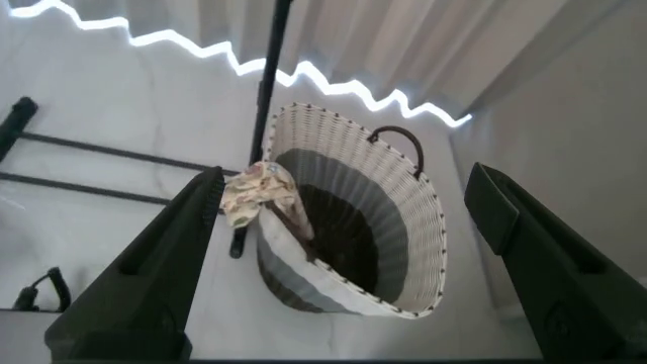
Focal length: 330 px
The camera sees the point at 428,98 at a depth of 141 cm.
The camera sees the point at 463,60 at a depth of 123 cm.
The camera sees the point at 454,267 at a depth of 120 cm.
